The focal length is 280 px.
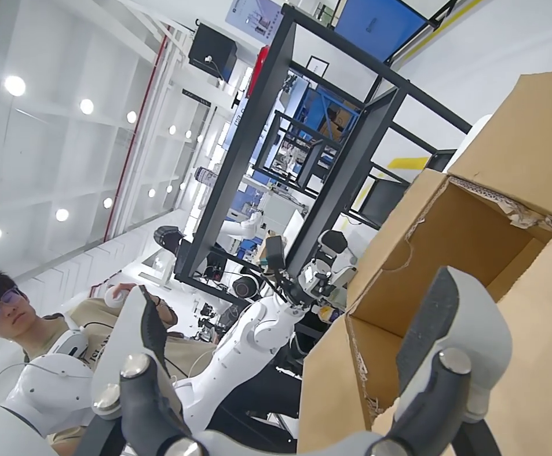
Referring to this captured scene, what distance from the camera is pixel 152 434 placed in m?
0.062

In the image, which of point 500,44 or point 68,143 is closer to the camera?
point 500,44

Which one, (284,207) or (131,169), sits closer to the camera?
(284,207)

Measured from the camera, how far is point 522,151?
0.741ft

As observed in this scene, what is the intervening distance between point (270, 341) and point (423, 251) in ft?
1.172

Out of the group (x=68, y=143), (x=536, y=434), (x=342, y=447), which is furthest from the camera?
(x=68, y=143)

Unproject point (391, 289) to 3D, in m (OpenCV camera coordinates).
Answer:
(0.165, 0.090, 0.386)

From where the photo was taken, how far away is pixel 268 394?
2.944 feet

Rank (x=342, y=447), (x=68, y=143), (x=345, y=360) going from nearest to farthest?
1. (x=342, y=447)
2. (x=345, y=360)
3. (x=68, y=143)

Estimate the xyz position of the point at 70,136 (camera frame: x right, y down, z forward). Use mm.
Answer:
(-3019, -1335, 4312)

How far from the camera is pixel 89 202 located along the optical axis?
16.302ft

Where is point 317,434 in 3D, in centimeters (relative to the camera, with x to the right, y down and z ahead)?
(4.6, 24.3, 30.4)

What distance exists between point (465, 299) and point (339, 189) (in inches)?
29.62

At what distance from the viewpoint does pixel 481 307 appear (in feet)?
0.242

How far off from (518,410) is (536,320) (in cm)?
5.5

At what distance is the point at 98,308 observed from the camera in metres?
0.924

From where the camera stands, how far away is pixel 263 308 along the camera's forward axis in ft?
1.881

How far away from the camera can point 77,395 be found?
46.5 centimetres

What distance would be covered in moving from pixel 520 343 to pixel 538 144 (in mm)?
168

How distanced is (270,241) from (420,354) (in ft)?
1.513

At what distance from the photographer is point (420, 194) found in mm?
368

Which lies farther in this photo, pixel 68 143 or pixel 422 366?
pixel 68 143

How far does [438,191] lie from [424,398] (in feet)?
1.085
